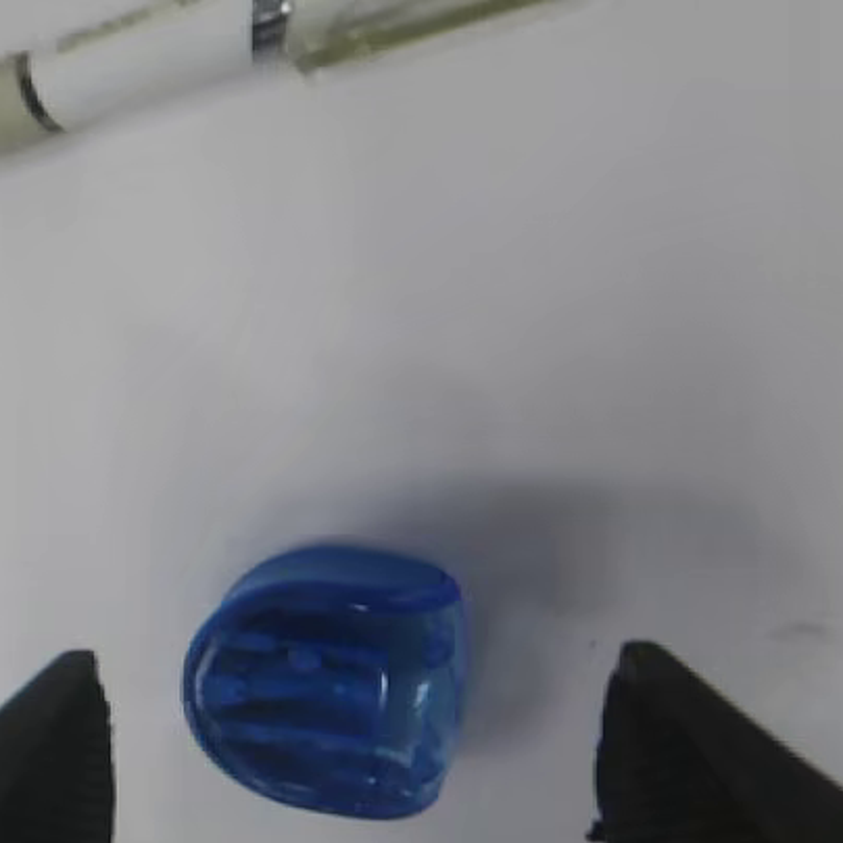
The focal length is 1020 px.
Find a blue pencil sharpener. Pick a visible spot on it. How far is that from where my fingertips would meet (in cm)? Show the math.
Where the fingertips would meet: at (349, 676), depth: about 12.1 cm
Blue pencil sharpener: at (330, 685), depth: about 14.8 cm
Ahead = object depth - fingertip depth = 14.8 - 12.1 = 2.7 cm
Right of the fingertips: about -0.3 cm
Down from the fingertips: about 0.7 cm
Straight-line distance = sqrt(ahead^2 + right^2 + down^2) = sqrt(2.7^2 + (-0.3)^2 + 0.7^2) = 2.8 cm
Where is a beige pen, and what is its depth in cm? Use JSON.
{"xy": [42, 94], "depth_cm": 14.6}
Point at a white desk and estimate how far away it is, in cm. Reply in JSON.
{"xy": [731, 314], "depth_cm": 14.5}
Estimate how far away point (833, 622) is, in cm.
15.1
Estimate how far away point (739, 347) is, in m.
0.145
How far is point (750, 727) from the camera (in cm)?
9.6
